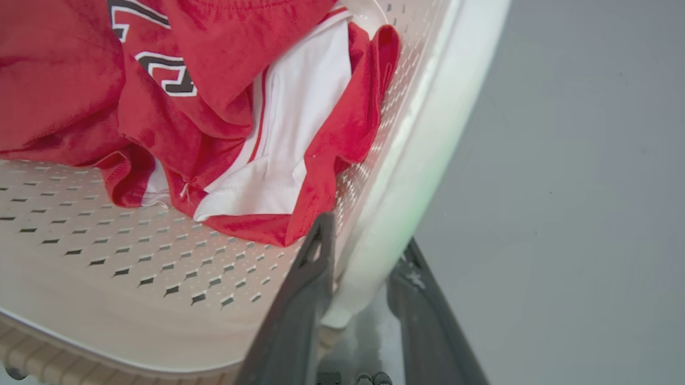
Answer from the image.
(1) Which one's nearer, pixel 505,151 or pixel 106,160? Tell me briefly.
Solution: Of pixel 505,151 and pixel 106,160, the lower depth value goes to pixel 106,160.
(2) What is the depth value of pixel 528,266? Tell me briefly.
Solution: In camera coordinates, pixel 528,266 has a depth of 403mm.
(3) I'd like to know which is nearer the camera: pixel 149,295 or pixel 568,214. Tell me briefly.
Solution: Checking pixel 149,295 against pixel 568,214, the one with less depth is pixel 149,295.
